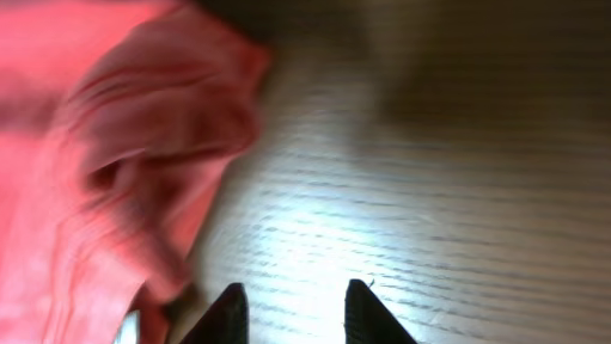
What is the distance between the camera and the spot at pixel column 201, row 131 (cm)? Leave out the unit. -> 13.4
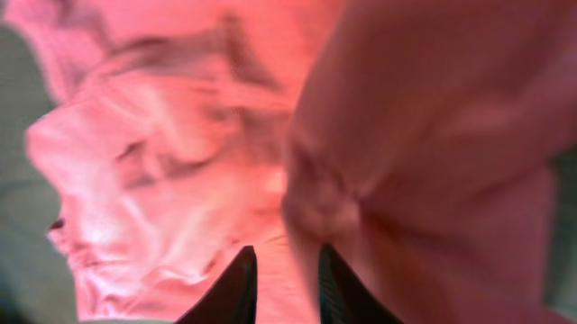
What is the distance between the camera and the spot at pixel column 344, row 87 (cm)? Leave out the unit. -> 17.4
